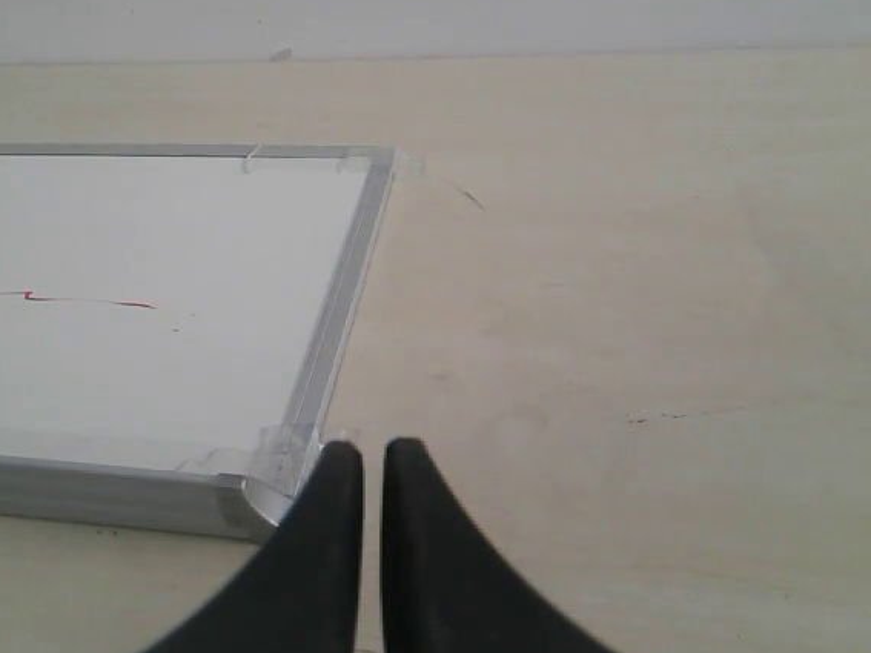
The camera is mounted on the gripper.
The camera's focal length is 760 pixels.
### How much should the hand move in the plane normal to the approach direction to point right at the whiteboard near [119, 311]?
141 mm left, 86 mm down

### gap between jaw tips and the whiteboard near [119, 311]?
about 337 mm

